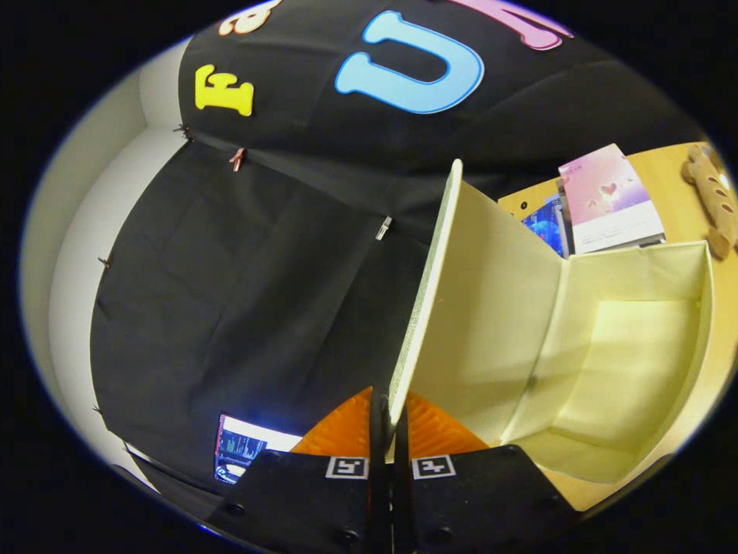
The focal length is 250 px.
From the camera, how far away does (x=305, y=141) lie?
73.6cm

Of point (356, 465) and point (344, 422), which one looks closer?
point (356, 465)

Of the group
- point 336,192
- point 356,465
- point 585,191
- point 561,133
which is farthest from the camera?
point 336,192

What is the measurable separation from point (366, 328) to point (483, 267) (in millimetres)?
767

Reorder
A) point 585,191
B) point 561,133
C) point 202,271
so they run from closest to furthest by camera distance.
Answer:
point 585,191 < point 561,133 < point 202,271

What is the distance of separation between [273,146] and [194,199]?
397mm

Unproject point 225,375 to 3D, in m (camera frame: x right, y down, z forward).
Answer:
(-0.528, 0.394, 0.740)

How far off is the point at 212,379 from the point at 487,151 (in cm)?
122.8

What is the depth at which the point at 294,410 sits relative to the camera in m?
0.778

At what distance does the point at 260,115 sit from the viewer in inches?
24.37

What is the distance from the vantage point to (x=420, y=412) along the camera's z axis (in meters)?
0.104

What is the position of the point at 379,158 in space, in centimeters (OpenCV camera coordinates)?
(2.6, -44.8, 75.0)

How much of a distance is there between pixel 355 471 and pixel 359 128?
2.655ft

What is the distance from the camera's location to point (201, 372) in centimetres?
71.3

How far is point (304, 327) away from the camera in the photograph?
33.27 inches

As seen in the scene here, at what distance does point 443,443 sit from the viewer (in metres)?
0.075

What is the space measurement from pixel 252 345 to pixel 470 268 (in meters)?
0.834

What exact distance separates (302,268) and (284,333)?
271mm

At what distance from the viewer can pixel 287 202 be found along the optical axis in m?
0.896

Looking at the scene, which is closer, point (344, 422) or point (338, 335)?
point (344, 422)

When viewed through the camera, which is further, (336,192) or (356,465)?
(336,192)

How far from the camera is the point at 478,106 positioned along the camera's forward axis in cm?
41.6

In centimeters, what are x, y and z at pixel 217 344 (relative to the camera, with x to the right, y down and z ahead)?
(-54.5, 26.4, 75.4)
